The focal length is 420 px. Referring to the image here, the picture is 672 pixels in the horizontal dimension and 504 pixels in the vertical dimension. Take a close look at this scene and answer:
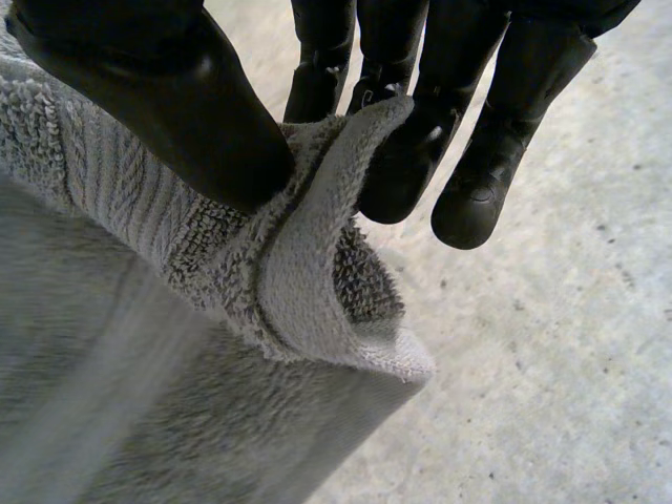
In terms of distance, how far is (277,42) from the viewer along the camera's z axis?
65.8 cm

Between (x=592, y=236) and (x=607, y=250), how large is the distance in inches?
1.12

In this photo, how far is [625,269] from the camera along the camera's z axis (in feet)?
1.979

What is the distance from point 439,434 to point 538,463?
13.1cm

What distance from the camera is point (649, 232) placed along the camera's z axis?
622 mm

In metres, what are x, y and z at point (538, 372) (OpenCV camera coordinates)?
(0.279, 0.167, 0.556)

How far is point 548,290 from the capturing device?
1.930 feet

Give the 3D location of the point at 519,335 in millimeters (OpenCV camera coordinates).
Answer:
(258, 120, 568)

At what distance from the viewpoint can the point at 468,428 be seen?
53.0 centimetres

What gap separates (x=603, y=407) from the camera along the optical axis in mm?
546

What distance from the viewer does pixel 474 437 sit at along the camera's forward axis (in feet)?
1.732

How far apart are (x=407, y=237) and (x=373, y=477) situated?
316 mm

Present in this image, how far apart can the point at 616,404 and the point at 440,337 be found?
25.0cm

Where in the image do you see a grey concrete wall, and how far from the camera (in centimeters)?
(546, 348), 56.5 centimeters

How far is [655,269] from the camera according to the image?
0.606 metres

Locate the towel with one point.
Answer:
(211,368)
